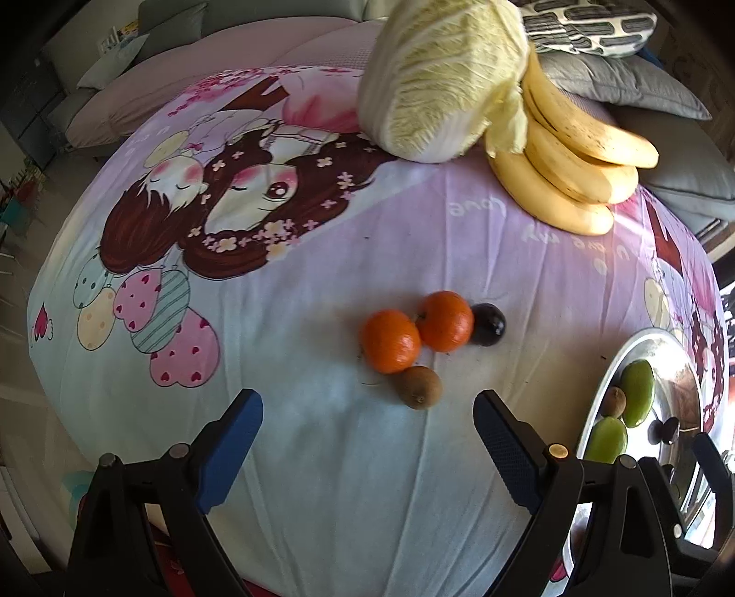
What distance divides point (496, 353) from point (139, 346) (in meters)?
0.272

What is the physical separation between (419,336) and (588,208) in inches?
8.32

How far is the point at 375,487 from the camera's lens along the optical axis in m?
0.148

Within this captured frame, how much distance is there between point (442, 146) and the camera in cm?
18.6

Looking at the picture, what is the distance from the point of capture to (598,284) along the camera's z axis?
186 millimetres

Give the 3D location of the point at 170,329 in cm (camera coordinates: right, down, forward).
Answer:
(-15.0, 1.1, 17.8)

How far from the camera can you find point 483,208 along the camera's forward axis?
207 mm

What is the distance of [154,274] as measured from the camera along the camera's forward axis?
195 mm

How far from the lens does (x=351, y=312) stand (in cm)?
18.3

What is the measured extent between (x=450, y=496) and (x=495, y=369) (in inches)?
3.45

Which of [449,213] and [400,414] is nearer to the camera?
[400,414]

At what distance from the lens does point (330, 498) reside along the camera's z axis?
0.146 metres

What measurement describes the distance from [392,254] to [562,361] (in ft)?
0.494

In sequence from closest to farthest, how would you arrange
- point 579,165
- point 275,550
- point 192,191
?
point 275,550
point 579,165
point 192,191

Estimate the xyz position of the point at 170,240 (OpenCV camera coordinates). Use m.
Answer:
(-0.179, -0.069, 0.205)

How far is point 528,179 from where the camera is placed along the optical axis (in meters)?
0.187

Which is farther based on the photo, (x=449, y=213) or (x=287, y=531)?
(x=449, y=213)

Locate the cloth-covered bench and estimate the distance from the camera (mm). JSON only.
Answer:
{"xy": [322, 482], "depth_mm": 149}
